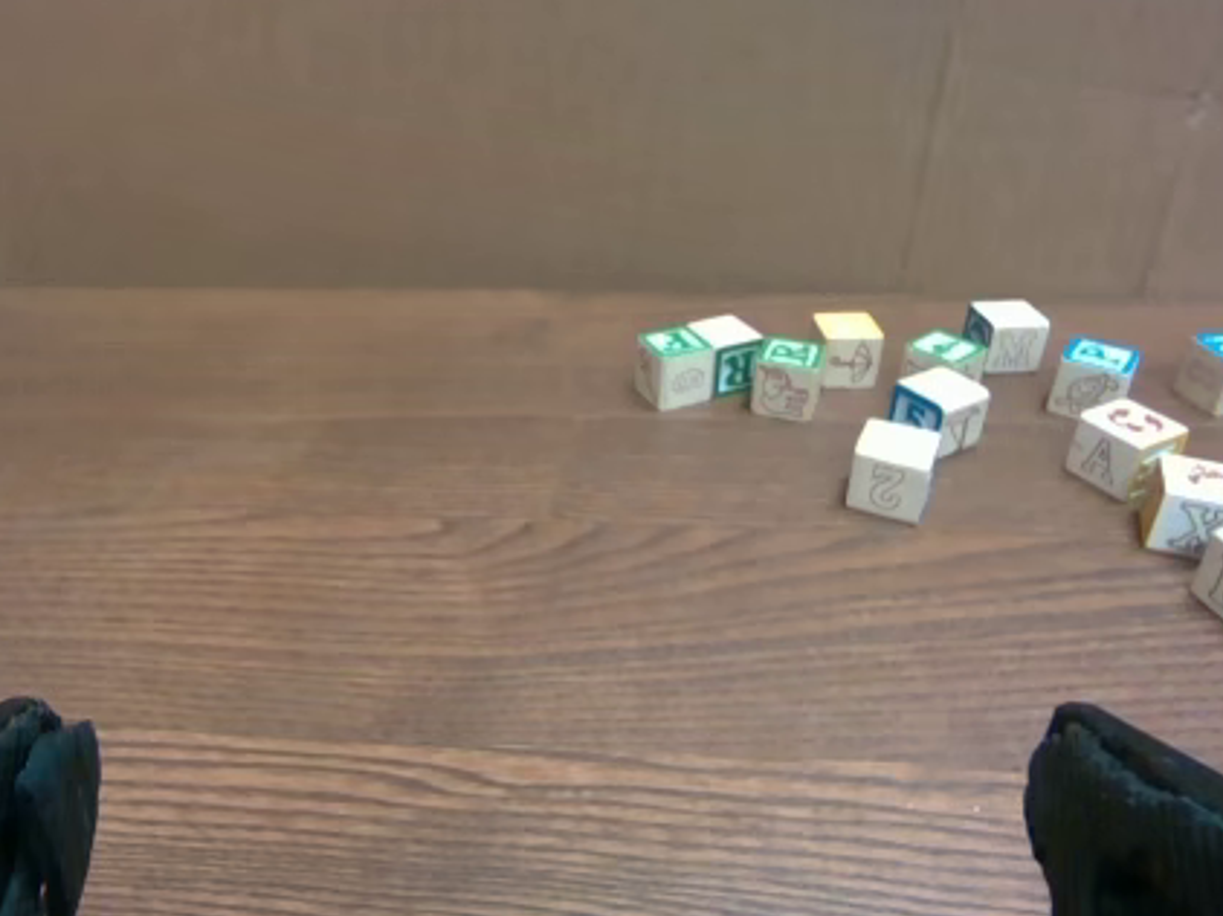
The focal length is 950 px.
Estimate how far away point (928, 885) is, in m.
0.256
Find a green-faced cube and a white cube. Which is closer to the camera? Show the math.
Green-faced cube: at (786, 392), depth ≈ 46.2 cm
White cube: at (894, 450), depth ≈ 38.6 cm
Comparison: 38.6 < 46.2
Answer: white cube
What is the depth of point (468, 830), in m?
0.275
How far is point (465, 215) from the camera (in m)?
0.613
